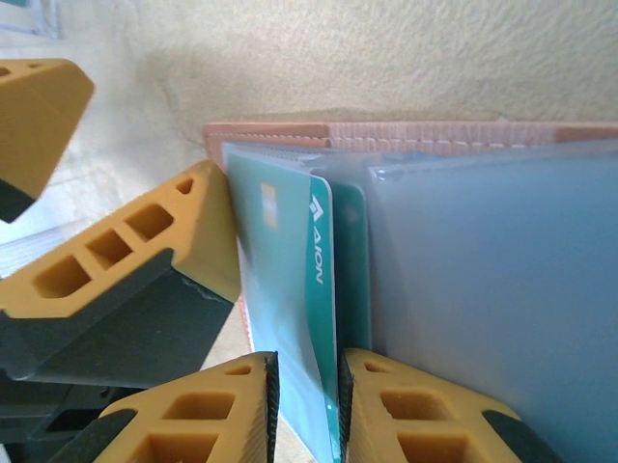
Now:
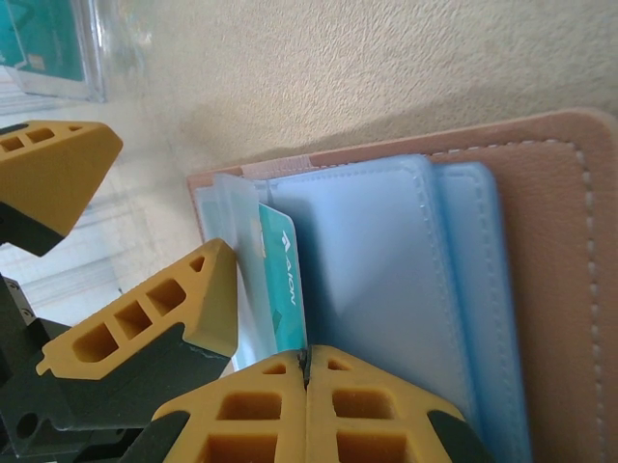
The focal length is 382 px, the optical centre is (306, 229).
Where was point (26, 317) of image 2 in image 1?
out of view
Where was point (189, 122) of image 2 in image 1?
[209, 62]
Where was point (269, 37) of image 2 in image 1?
out of view
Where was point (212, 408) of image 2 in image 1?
on the gripper
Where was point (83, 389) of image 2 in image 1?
moved
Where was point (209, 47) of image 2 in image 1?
out of view
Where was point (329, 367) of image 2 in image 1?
on the gripper
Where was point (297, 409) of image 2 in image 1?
on the gripper
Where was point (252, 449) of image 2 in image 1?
on the gripper
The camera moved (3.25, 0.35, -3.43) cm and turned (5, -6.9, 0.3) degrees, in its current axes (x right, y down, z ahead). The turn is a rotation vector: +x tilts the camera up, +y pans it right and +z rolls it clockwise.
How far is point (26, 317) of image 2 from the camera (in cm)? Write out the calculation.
Same point in image 1: out of view, so can't triangulate
Estimated depth ≈ 16.2 cm
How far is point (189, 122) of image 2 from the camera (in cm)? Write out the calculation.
Same point in image 1: (209, 62)
Lens distortion: small
With the camera's turn undone = (209, 62) rotated by (-5, 6.9, -0.3) degrees = (258, 104)
Disparity in x = 258 - 189 = 69 px
Pixels from centre = 258 - 306 = -48 px
Depth = (focal length · move right - pixels from centre · move ahead) / disparity = (382 · 3.25 - (-48) · (-3.43)) / 69 = (1241.5 - 164.64) / 69 = 1076.86 / 69 = 15.6 cm
